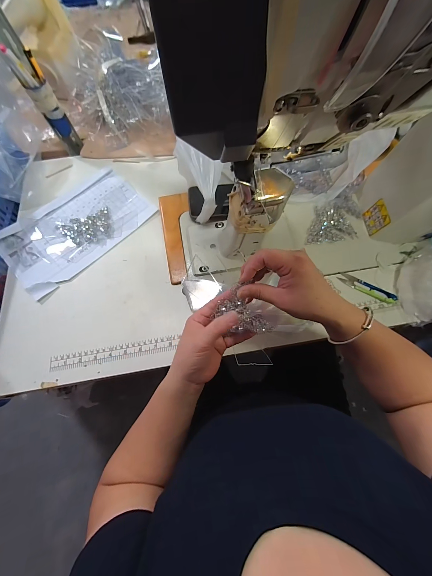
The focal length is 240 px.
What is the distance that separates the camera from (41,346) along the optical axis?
408 millimetres

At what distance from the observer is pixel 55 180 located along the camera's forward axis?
546 millimetres

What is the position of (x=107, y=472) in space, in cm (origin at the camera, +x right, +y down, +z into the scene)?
(-14.7, 24.9, 32.0)

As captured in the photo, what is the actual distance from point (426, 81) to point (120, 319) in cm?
45.4

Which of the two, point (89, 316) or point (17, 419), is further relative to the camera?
point (17, 419)

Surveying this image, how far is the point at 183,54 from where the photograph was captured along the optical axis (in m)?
0.178

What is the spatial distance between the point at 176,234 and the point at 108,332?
0.224 meters

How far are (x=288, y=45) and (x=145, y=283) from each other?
392mm

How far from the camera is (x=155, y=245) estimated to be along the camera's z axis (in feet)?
1.559

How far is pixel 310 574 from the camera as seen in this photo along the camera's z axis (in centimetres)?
15.9

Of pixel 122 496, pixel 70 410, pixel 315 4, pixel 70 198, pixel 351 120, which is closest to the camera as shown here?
pixel 315 4

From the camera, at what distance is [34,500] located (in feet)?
3.069

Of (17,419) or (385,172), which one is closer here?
(385,172)

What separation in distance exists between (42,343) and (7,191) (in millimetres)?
338

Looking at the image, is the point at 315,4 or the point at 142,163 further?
the point at 142,163

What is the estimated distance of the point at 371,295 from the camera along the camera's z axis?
43.4 cm

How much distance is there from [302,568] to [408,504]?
96 millimetres

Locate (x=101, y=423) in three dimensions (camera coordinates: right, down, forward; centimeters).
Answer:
(-49.2, 58.0, 101.2)

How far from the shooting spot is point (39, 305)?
437mm

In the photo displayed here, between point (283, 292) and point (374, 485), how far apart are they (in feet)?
0.615

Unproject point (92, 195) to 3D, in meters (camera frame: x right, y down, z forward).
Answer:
(-0.276, -0.207, 0.530)

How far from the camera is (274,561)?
0.548 ft

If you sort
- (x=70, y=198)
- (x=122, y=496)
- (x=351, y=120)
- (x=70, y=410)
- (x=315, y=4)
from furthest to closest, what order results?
1. (x=70, y=410)
2. (x=70, y=198)
3. (x=122, y=496)
4. (x=351, y=120)
5. (x=315, y=4)
